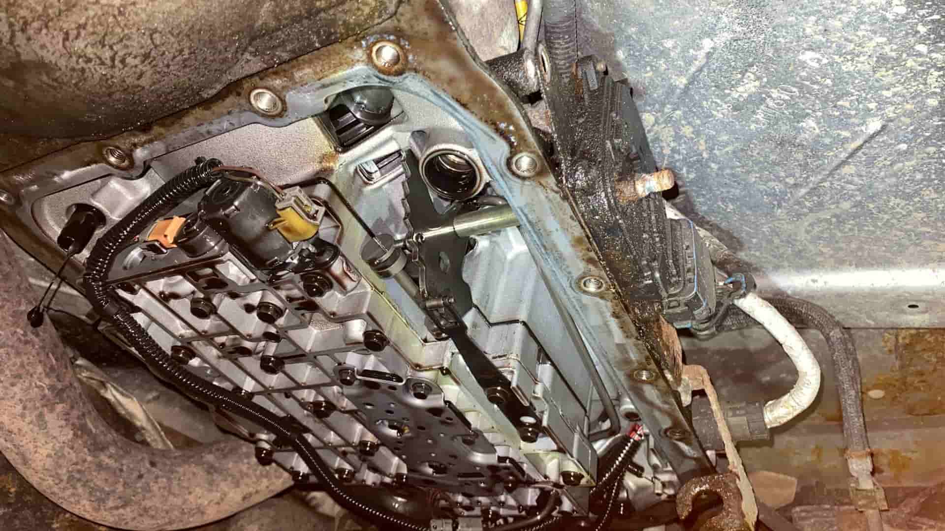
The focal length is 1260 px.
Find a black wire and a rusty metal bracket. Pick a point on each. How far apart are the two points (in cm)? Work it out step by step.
Black wire: at (54, 280), depth: about 84.4 cm
Rusty metal bracket: at (735, 465), depth: about 87.8 cm
Offset across the image: about 48.1 cm
Depth offset = 87.8 - 84.4 = 3.4 cm
Total distance = sqrt(offset across the image^2 + depth offset^2) = sqrt(48.1^2 + 3.4^2) = 48.2 cm
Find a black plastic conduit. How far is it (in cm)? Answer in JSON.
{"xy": [836, 351], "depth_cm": 91.0}
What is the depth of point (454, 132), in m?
0.715
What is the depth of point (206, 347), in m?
0.868
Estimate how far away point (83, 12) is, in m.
0.659
